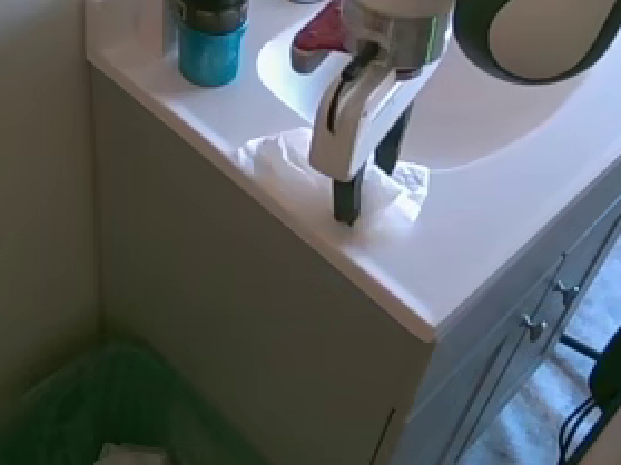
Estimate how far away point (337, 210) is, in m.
0.764
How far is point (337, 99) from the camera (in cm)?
62.4
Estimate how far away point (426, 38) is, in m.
0.651
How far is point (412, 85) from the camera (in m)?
0.742
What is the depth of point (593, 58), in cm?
54.3
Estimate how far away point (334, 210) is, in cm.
76.6
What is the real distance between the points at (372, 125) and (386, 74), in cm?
4.2
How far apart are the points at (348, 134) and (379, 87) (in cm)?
4.4
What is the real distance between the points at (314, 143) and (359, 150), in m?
0.035
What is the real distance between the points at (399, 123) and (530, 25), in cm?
28.0
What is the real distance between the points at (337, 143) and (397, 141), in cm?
16.8
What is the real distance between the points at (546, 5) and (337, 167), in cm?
21.3
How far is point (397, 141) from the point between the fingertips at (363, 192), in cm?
5.6
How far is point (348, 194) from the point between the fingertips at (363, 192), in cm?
6.9
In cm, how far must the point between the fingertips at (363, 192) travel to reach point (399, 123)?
7.2
